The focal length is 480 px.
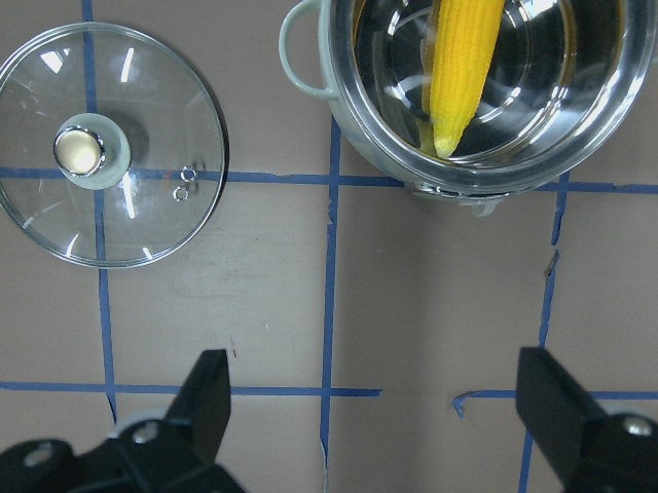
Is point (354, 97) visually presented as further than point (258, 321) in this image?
No

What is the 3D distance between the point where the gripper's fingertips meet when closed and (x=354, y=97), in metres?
0.235

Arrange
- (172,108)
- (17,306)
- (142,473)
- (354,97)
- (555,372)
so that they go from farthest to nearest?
(17,306)
(172,108)
(354,97)
(555,372)
(142,473)

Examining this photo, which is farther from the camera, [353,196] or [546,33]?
[353,196]

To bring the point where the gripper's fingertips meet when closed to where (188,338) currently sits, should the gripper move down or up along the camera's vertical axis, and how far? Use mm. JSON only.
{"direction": "down", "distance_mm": 63}

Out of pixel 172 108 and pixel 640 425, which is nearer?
pixel 640 425

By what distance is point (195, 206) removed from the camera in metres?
0.491

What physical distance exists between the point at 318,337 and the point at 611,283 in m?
0.324

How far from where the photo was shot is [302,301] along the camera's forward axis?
1.692 feet

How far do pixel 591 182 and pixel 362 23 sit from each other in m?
0.289

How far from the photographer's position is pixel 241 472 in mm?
556

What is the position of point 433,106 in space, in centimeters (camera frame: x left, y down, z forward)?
(-8.2, -11.8, 41.1)

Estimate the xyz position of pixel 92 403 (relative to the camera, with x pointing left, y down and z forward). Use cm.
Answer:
(27.2, 17.6, 53.2)

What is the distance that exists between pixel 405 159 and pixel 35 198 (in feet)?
1.239

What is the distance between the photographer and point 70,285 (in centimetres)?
50.4

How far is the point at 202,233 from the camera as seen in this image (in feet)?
1.632

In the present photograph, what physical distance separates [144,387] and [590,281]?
502 millimetres

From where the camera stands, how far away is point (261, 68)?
0.466 metres

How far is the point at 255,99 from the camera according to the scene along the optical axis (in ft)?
1.547

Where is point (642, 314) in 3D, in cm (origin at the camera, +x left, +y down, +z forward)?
(-33.8, 7.8, 53.1)

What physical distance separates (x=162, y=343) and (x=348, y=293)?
0.681 feet

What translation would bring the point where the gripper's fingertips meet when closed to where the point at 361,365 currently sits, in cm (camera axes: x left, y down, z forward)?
(-1.5, 9.5, 37.4)

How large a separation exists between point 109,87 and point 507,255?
43.6 cm

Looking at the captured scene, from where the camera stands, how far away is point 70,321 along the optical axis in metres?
0.512

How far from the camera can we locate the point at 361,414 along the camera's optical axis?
1.788 ft

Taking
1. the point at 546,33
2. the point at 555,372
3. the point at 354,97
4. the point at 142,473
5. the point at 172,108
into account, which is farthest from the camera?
the point at 172,108

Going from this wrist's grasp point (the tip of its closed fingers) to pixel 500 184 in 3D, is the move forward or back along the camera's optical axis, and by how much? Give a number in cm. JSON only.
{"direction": "forward", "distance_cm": 20.2}
